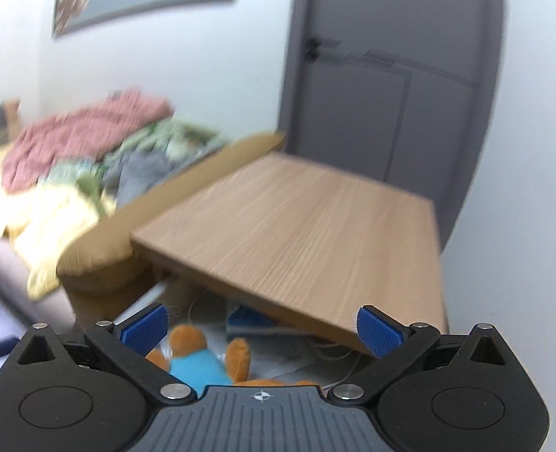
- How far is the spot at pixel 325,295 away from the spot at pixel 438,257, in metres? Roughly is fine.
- 0.23 metres
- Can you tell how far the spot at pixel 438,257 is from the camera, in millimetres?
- 416 millimetres
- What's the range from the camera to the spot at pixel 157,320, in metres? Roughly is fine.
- 0.11 metres
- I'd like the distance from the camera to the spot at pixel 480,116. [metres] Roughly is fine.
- 0.99 metres
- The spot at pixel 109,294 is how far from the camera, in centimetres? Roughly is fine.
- 38 centimetres
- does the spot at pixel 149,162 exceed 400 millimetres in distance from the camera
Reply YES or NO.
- YES
